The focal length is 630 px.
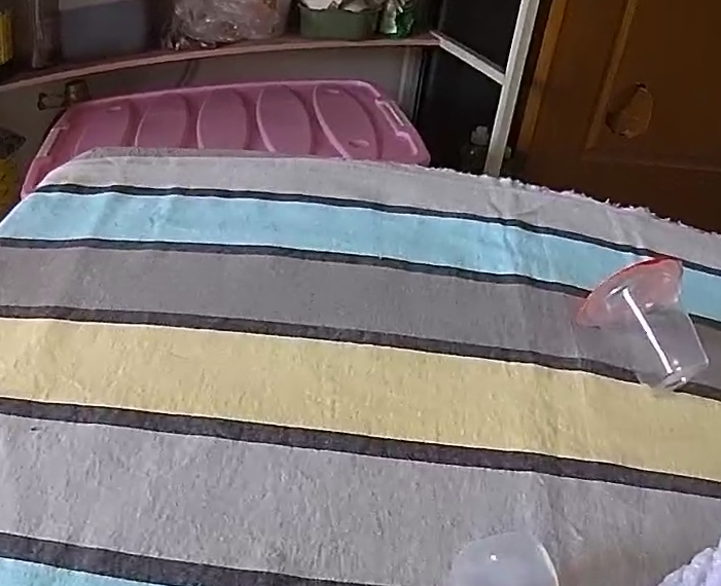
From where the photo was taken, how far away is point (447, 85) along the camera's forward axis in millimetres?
1223

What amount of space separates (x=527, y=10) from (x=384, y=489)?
905 millimetres

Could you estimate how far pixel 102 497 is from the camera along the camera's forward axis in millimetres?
168

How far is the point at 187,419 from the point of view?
0.194 meters

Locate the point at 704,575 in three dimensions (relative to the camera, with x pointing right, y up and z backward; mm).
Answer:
(83, -64, -125)

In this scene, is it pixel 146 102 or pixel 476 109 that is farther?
pixel 476 109

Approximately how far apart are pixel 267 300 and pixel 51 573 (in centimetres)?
13.1

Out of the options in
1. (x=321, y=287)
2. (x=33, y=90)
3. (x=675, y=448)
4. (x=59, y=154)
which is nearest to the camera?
(x=675, y=448)

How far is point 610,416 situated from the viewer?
20.9 centimetres

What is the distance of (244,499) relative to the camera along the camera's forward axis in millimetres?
171

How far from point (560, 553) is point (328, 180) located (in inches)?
8.96

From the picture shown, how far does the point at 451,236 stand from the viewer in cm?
29.6

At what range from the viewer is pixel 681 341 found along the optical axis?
0.215 metres

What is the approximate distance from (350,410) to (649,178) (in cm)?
130.8

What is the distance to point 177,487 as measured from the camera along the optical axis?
0.565 ft

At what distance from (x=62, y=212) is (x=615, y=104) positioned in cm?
112.8

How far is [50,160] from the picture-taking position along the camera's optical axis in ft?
2.631

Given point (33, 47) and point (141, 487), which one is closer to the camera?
point (141, 487)

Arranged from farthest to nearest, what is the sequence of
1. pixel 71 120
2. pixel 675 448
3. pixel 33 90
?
pixel 33 90 > pixel 71 120 > pixel 675 448

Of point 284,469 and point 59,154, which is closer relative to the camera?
point 284,469

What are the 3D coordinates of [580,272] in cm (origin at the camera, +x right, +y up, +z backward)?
(10.1, 1.3, -28.5)

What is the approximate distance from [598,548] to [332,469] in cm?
8.3

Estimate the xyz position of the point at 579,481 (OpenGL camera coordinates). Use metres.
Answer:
(0.069, -0.058, -0.184)
